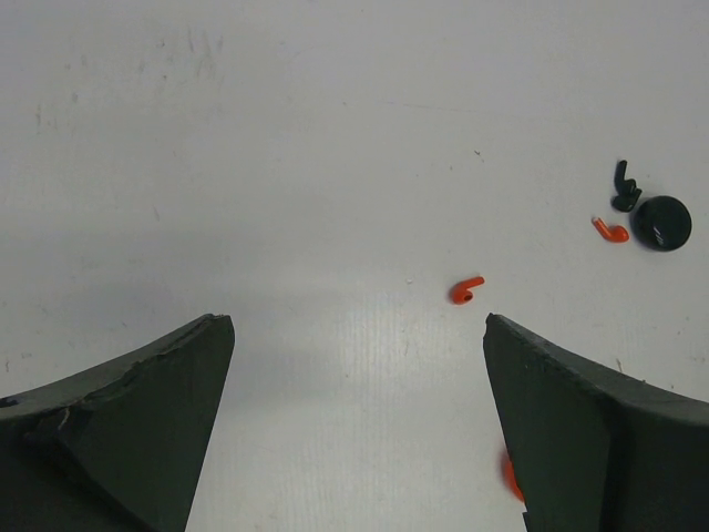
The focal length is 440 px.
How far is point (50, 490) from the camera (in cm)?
6.5
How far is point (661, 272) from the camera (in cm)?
38.3
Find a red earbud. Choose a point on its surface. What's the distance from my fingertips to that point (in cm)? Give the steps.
Where the fingertips would meet: at (355, 323), depth ≈ 14.9 cm
Red earbud: at (614, 233), depth ≈ 36.8 cm
Ahead = object depth − fingertip depth = 36.8 − 14.9 = 21.9 cm
Right of the fingertips ≈ 22.2 cm
Down from the fingertips ≈ -5.0 cm
Distance = √(ahead² + right² + down²) = √(21.9² + 22.2² + (-5.0)²) = 31.6 cm
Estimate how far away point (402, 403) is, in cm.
32.0
